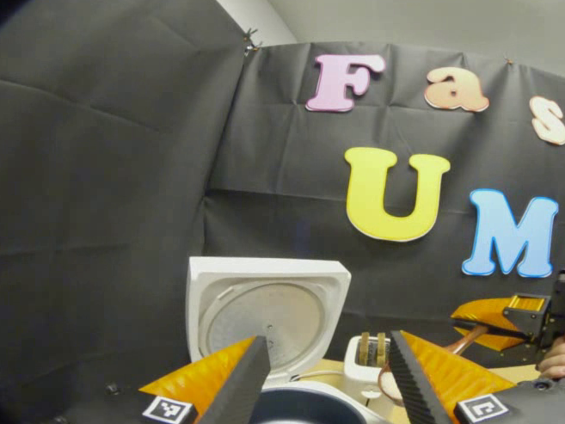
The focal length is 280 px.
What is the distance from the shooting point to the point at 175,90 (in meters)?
0.836

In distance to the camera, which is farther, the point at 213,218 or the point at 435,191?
the point at 213,218

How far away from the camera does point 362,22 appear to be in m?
1.995

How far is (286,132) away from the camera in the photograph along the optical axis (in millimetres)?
1015

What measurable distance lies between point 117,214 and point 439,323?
1071mm

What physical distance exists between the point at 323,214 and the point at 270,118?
49.8 cm

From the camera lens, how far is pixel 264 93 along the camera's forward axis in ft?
3.560

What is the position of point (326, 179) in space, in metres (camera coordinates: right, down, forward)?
(0.149, -0.129, 0.930)

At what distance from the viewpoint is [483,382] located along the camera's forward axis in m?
0.065

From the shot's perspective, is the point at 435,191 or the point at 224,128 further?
the point at 224,128

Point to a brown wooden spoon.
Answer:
(467, 340)

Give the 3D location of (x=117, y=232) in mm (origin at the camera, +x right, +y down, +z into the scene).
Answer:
(-487, 61, 698)

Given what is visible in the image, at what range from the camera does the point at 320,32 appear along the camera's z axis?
2.312 metres

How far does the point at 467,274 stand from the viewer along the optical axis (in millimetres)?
714

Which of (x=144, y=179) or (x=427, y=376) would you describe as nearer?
(x=427, y=376)

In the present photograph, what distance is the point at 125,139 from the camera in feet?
2.277

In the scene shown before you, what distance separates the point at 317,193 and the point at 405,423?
83.5 cm

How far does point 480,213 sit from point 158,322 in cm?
115.8

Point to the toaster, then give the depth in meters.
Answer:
(365, 355), 0.520 meters
